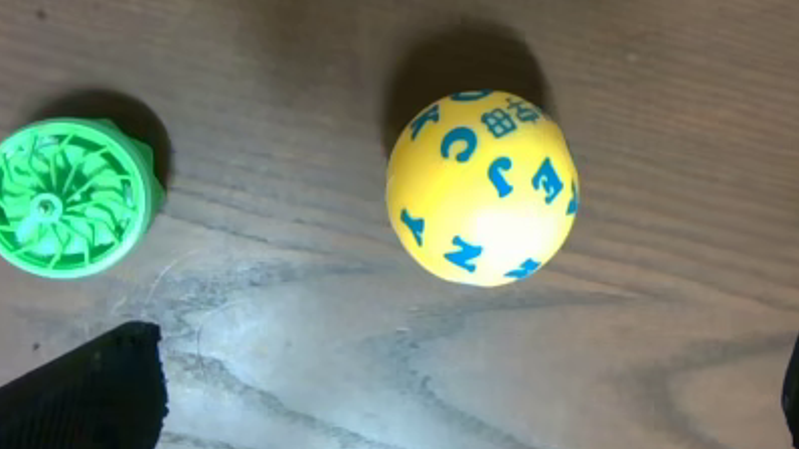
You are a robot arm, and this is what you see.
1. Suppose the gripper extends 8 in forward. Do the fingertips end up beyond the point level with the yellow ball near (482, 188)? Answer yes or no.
Yes.
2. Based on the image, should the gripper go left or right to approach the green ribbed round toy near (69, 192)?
Left.
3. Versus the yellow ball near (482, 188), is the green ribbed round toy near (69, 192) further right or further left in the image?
Left.
